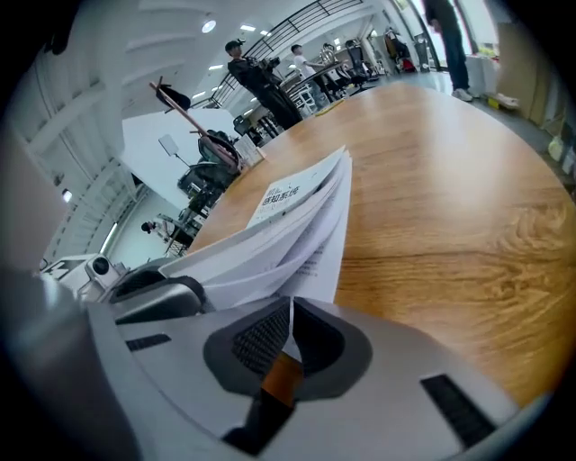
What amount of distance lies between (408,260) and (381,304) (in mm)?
40

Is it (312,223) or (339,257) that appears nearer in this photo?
(339,257)

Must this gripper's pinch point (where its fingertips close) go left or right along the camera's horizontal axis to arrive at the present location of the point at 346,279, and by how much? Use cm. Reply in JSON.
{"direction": "right", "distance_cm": 5.3}

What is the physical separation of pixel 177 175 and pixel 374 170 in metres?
3.507

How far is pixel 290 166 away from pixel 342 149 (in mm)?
146

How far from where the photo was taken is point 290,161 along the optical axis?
347mm

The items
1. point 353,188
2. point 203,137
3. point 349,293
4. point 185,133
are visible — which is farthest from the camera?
point 185,133

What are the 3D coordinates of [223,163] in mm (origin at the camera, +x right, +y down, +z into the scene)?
(-432, -429, 761)

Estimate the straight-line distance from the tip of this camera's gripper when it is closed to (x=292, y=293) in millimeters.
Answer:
35

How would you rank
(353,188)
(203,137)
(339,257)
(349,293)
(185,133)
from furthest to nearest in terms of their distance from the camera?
1. (185,133)
2. (203,137)
3. (353,188)
4. (339,257)
5. (349,293)

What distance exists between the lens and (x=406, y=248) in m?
0.089

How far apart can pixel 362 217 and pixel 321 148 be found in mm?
235

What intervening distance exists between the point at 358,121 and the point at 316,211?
30.2 cm

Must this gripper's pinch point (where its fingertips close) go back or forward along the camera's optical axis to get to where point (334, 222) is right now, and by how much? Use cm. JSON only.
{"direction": "forward", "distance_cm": 3.9}

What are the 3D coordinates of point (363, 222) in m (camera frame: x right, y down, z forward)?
(0.072, -0.008, 0.126)

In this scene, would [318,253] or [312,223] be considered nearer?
[318,253]

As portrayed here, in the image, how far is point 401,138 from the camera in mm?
152

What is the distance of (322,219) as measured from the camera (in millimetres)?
157

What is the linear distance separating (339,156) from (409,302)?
0.223 metres

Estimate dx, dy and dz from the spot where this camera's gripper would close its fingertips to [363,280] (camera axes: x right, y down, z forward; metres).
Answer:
(0.065, -0.013, -0.008)

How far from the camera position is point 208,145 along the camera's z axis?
2.256ft

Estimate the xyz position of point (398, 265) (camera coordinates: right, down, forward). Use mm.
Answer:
(83, 27, 88)

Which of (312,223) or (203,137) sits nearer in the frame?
(312,223)

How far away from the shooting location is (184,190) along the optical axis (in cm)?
231.2

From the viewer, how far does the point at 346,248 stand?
12.3 cm

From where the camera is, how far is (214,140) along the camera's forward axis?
0.706m

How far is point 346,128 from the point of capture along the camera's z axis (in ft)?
0.910
